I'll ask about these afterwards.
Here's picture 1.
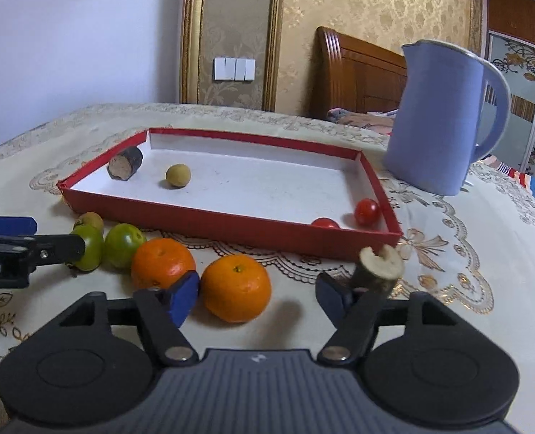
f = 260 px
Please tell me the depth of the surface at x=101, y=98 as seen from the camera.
~0.816 m
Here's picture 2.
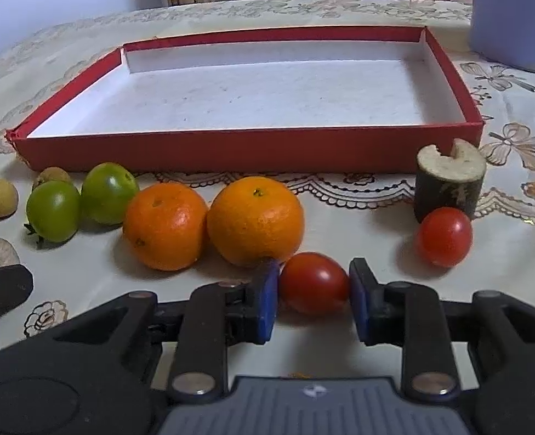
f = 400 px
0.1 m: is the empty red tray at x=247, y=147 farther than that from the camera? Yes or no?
Yes
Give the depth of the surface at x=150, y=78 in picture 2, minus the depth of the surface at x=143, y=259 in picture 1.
0.233 m
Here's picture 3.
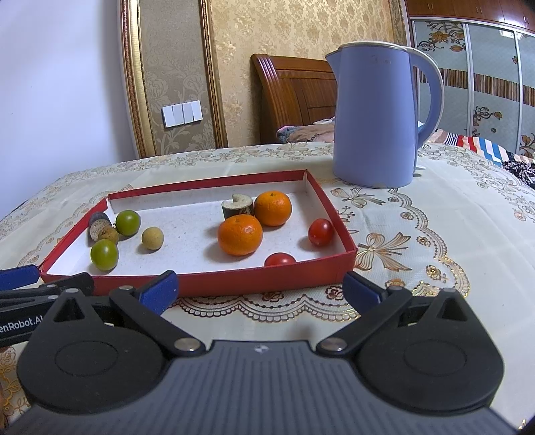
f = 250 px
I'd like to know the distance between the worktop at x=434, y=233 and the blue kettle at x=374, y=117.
~0.191 m
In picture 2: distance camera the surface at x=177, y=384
~0.062 m
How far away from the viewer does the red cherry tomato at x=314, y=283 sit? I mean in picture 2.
~0.135 m
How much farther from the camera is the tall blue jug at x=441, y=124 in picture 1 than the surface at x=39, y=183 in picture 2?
0.084 m
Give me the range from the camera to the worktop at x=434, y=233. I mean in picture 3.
~0.237 m
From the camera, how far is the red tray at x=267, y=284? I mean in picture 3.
~0.191 m
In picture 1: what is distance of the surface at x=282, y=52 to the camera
~1.035 m
